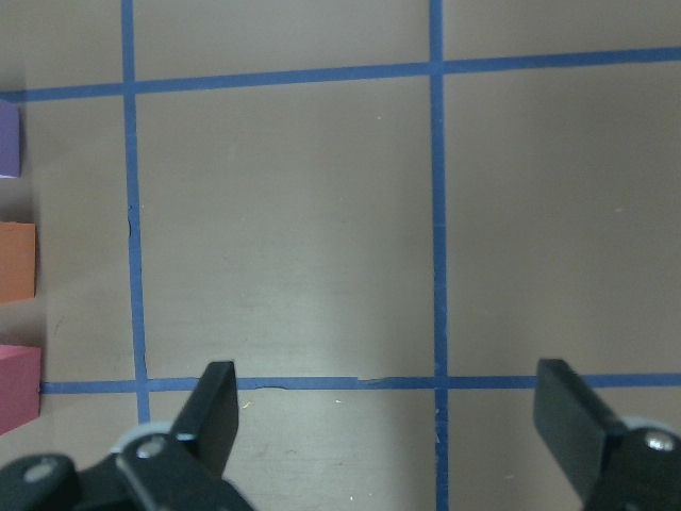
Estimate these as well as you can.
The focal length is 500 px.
Operator: What vertical correction in the tool frame aligns the tool tip with the orange block located at x=17, y=236?
Robot: Up 5 millimetres.
Operator: Is the separation between the pinkish-red block located at x=19, y=361 and the tool tip below 170 millimetres? Write 1 for yes and 0 for no.
Robot: 0
Operator: In the approach direction, what's the distance between the fingertips and the orange block located at x=17, y=236?
Robot: 226 millimetres.
Operator: Identify whether the orange block located at x=17, y=236 is left or right of the gripper in the image.
Robot: Left.
